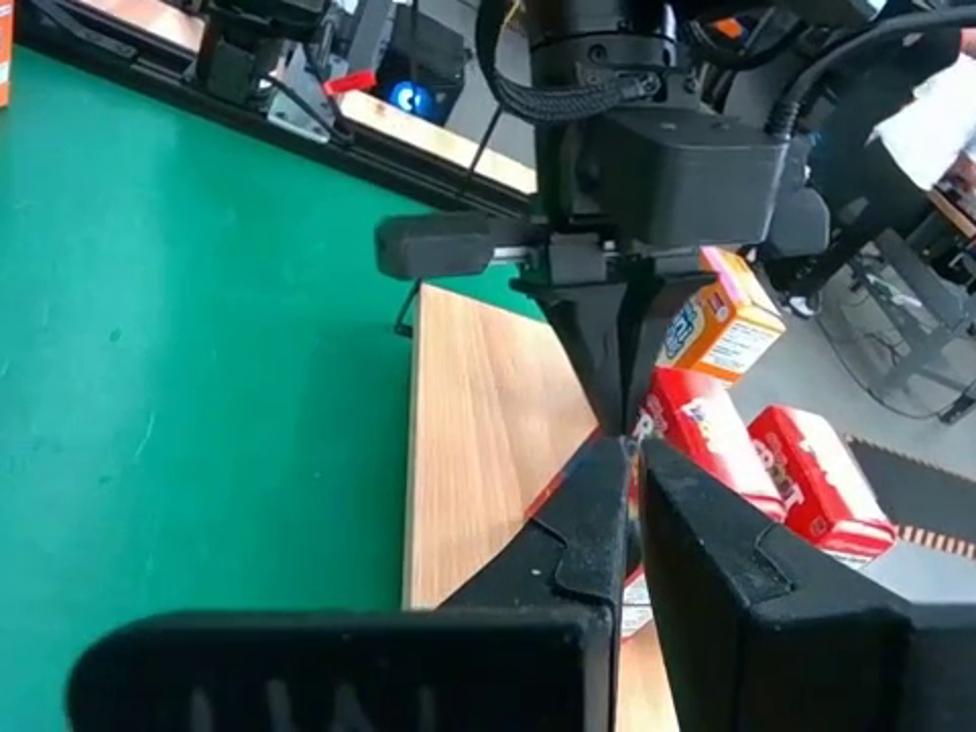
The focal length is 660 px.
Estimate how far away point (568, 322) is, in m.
0.264
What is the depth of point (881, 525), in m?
0.286
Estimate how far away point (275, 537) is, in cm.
31.9
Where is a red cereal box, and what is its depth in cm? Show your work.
Location: (836, 517)
Opposite edges: (773, 406), (861, 564)
Apparent size = sqrt((861 - 773)^2 + (564 - 406)^2) = 181 px
Physical size: about 8.0 cm
Distance from the camera = focal length * physical size / apparent size = 660 * 8.0 / 181 = 29.2 cm
